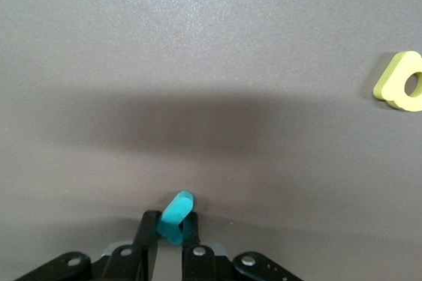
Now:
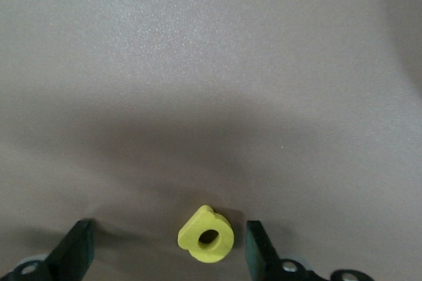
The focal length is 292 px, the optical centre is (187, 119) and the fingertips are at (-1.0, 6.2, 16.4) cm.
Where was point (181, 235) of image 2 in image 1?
[383, 86]
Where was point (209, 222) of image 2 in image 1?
[414, 63]
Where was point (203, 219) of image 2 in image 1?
[408, 61]
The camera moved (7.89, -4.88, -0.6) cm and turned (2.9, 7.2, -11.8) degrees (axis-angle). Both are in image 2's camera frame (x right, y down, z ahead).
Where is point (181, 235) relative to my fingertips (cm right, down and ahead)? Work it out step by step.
Match in image 1: (383, 86)
Lens distortion: small
Corrected for the turn = (383, 86) rotated by (-2.9, -7.2, 11.8) degrees = (335, 137)
Shift in x = 335 - 181 = 154 px
Pixels from centre = 335 - 187 = 148 px
Depth = (focal length * move right - pixels from centre * move ahead) / shift = (292 * 7.89 - 148 * (-0.6)) / 154 = (2303.88 - (-88.8)) / 154 = 2392.68 / 154 = 15.5 cm
Right of the camera = (x - centre x) * depth / focal length = (181 - 187) * 15.5 / 292 = -0.3 cm
Down from the camera = (y - centre y) * depth / focal length = (235 - 119) * 15.5 / 292 = 6.2 cm
Offset = (right, down, depth) - fingertips = (-0.3, 6.2, 15.5) - (-1.0, 6.2, 16.4) = (0.7, 0.0, -0.9) cm
Would the fingertips close on that exact spot? yes
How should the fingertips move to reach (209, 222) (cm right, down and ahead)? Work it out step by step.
Match in image 1: (414, 63)
Lens distortion: small
Corrected for the turn = (414, 63) rotated by (-2.9, -7.2, 11.8) degrees = (364, 122)
Shift in x = 364 - 209 = 155 px
Pixels from centre = 364 - 187 = 177 px
Depth = (focal length * move right - pixels from centre * move ahead) / shift = (292 * 7.89 - 177 * (-0.6)) / 155 = (2303.88 - (-106.2)) / 155 = 2410.08 / 155 = 15.5 cm
Right of the camera = (x - centre x) * depth / focal length = (209 - 187) * 15.5 / 292 = 1.2 cm
Down from the camera = (y - centre y) * depth / focal length = (222 - 119) * 15.5 / 292 = 5.5 cm
Offset = (right, down, depth) - fingertips = (1.2, 5.5, 15.5) - (-1.0, 6.2, 16.4) = (2.2, -0.7, -0.9) cm
Would the fingertips close on that exact spot? maybe
